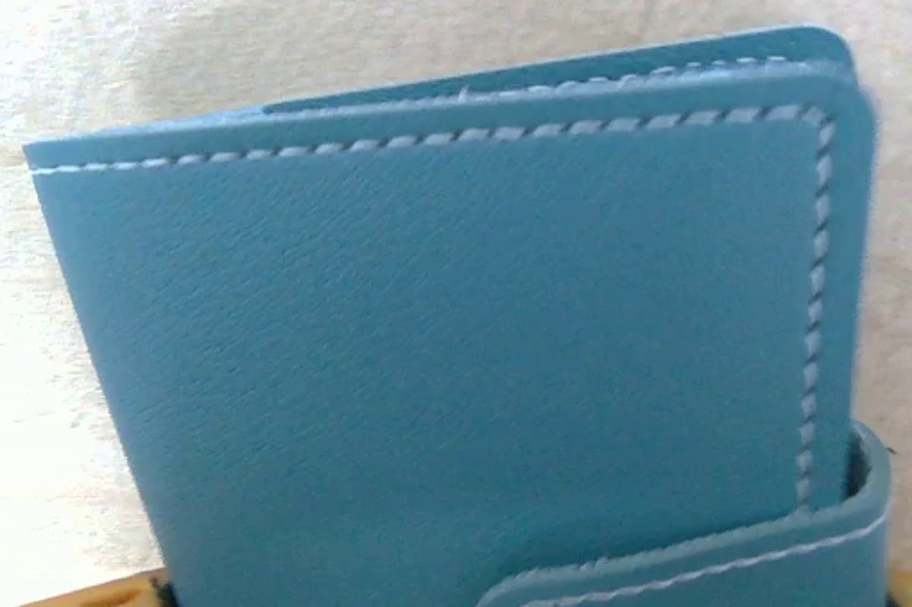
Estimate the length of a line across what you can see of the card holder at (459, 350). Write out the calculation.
True span ≈ 6.8 cm
Edge pixels: (146, 504), (851, 398)
Span in the image = √((851 - 146)² + (504 - 398)²) = 713 px
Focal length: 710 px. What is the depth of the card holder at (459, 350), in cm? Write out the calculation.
Depth = focal length · true span / span in the image = 710 · 6.8 / 713 = 6.8 cm
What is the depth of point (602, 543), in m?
0.07
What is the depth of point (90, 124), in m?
0.08
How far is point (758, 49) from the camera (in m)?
0.07
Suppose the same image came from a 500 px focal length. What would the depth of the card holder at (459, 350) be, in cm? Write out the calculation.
Depth = focal length · true span / span in the image = 500 · 6.8 / 713 = 4.8 cm
